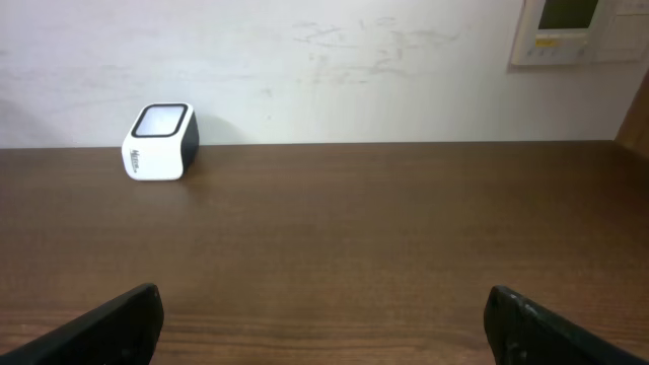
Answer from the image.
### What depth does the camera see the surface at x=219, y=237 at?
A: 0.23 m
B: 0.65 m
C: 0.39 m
C

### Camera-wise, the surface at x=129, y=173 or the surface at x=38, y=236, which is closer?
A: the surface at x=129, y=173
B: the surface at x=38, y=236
B

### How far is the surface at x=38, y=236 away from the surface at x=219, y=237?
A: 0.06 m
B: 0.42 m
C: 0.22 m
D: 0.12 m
C

